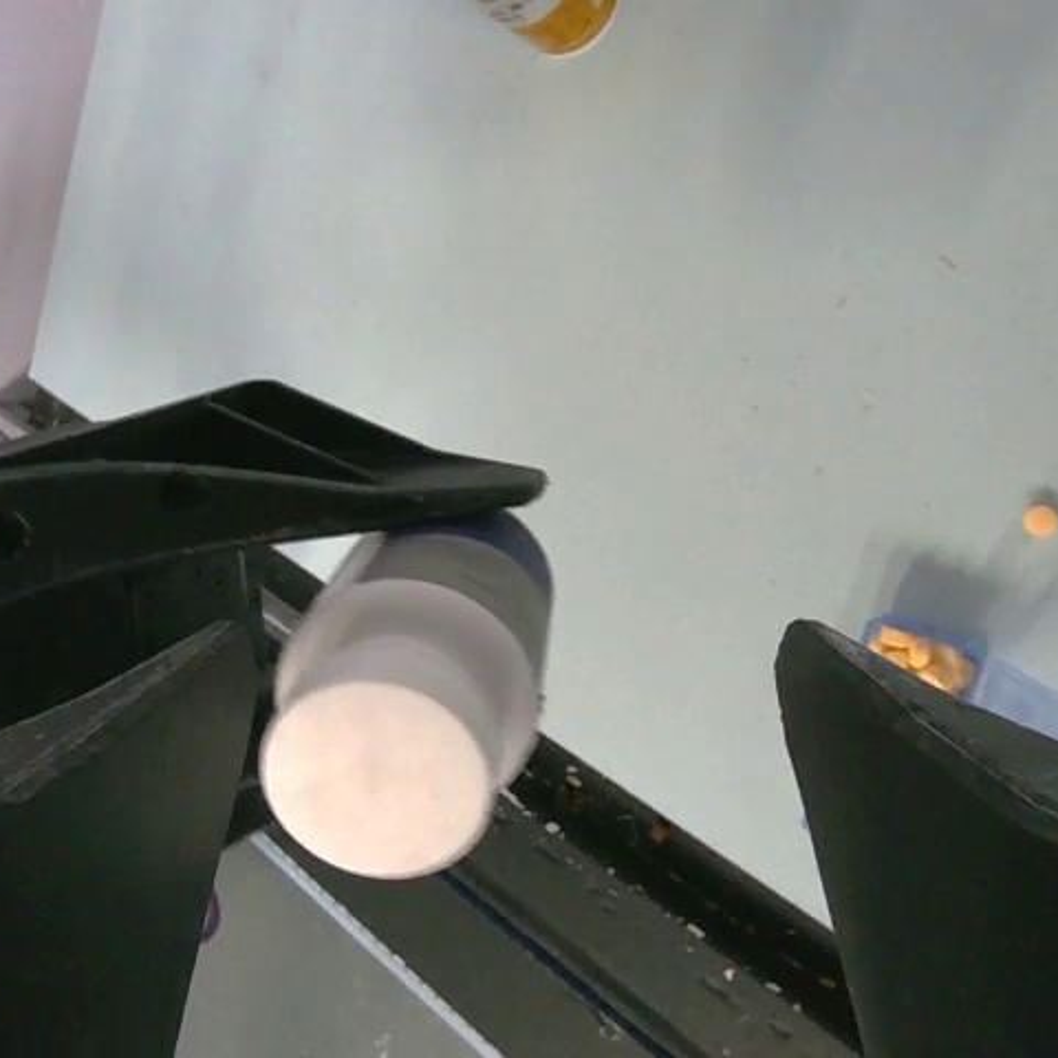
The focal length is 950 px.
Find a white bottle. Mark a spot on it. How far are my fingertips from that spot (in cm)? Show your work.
Where the fingertips would meet: at (515, 642), depth ≈ 14.9 cm
White bottle: at (411, 666), depth ≈ 15.4 cm
Ahead = object depth - fingertip depth = 15.4 - 14.9 = 0.5 cm
Right of the fingertips ≈ -1.7 cm
Down from the fingertips ≈ 0.5 cm
Straight-line distance = sqrt(ahead^2 + right^2 + down^2) = sqrt(0.5^2 + (-1.7)^2 + 0.5^2) = 1.8 cm
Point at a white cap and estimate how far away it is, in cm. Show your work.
Position in the image: (378, 772)
Edge pixels: (379, 640), (379, 878)
Span in pixels = 878 - 640 = 238 px
Physical span ≈ 4.0 cm
Depth = focal length * physical span / span in pixels = 950 * 4.0 / 238 = 16.0 cm
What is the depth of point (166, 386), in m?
0.581
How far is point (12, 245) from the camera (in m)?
0.671
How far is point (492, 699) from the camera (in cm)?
15.8
